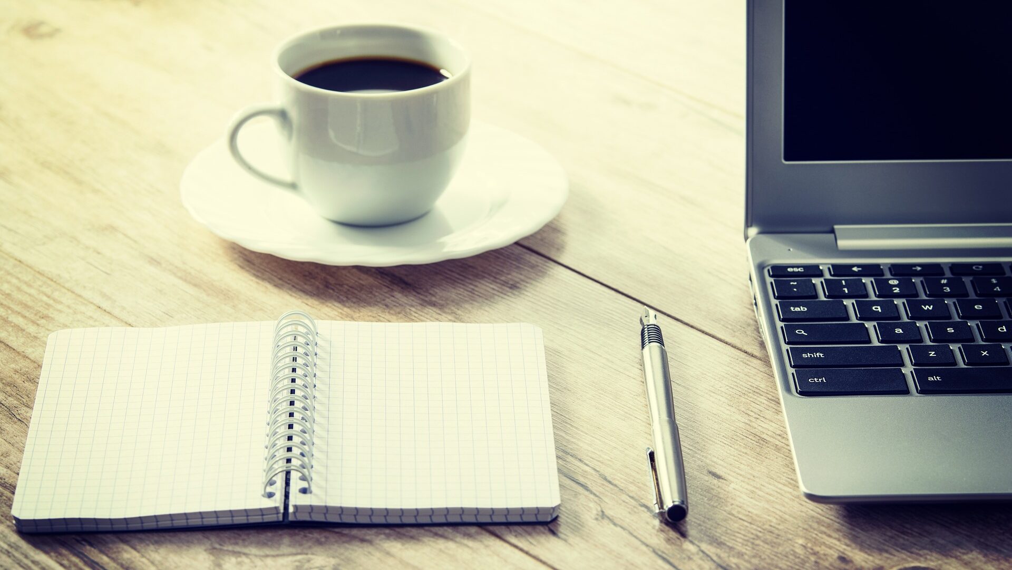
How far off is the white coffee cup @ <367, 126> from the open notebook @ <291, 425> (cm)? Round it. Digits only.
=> 14
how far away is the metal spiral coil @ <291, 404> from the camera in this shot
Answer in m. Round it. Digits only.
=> 0.49
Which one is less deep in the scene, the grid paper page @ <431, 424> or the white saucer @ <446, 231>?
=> grid paper page
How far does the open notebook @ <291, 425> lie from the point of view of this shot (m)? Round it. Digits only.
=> 0.49
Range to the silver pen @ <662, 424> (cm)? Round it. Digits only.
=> 50
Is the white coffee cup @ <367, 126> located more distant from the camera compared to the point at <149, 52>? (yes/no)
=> no
